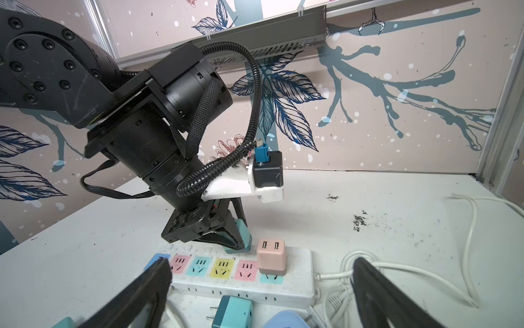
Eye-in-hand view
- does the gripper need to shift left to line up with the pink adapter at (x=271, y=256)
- no
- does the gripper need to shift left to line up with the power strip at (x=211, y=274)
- yes
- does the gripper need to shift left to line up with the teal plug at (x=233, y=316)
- yes
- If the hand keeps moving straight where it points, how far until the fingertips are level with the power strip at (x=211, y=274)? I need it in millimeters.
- about 127 mm
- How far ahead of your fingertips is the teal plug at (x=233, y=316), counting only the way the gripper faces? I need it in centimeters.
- about 6.9 cm
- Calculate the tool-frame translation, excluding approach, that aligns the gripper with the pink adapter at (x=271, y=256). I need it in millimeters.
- right by 18 mm, then down by 144 mm
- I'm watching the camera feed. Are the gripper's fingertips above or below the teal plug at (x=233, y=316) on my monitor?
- above
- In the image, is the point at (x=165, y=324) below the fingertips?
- yes
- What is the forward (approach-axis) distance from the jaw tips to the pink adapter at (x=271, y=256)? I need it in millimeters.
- about 115 mm
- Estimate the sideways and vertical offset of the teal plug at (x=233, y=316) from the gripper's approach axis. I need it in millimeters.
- left by 34 mm, then down by 191 mm
